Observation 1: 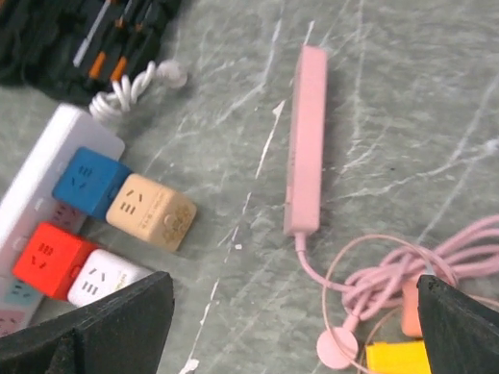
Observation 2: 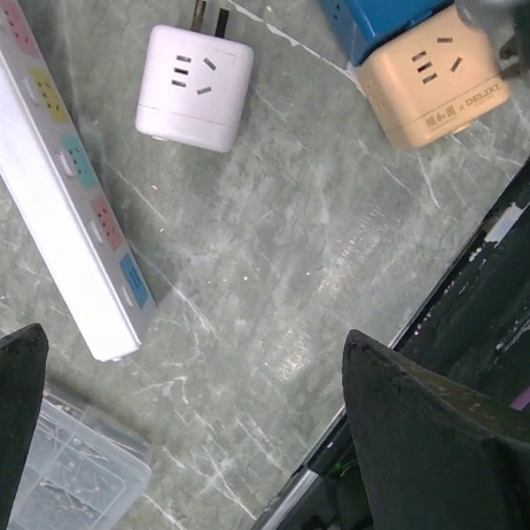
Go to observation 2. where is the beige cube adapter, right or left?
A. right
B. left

A.

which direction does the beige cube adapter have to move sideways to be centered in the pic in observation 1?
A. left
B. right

B.

